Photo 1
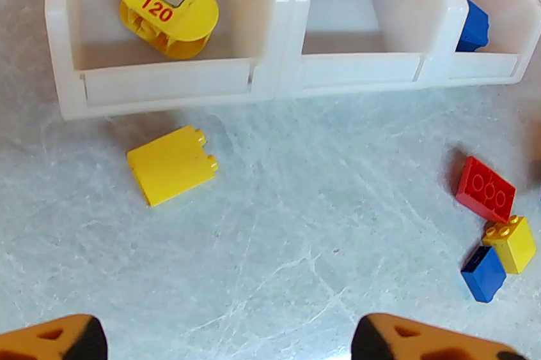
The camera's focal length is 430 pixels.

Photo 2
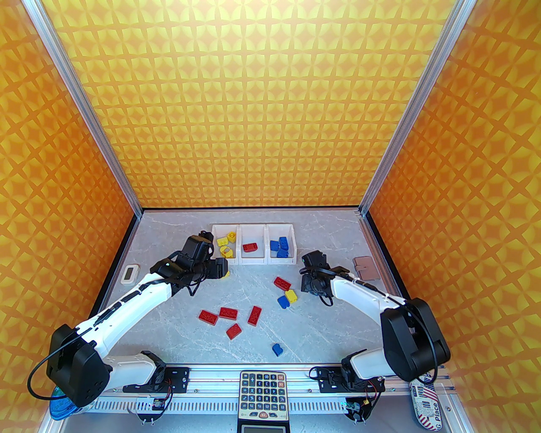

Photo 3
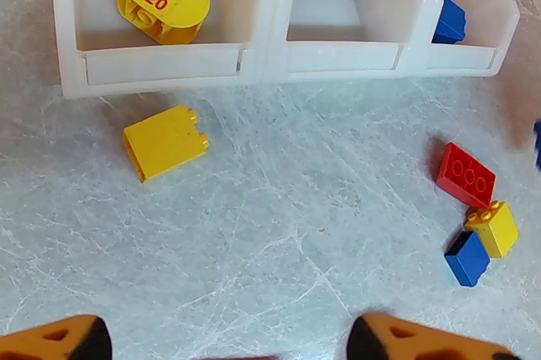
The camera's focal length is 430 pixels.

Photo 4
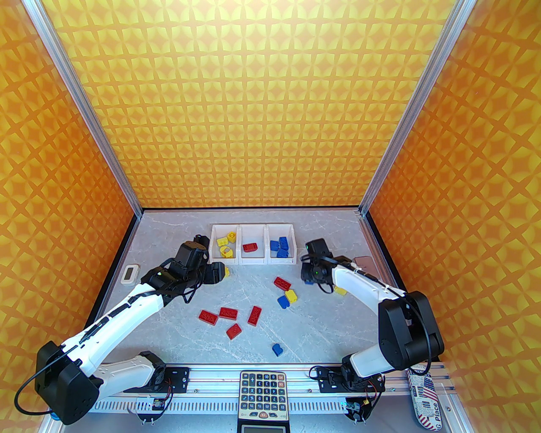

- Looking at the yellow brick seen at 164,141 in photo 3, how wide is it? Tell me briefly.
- roughly 0.042 metres
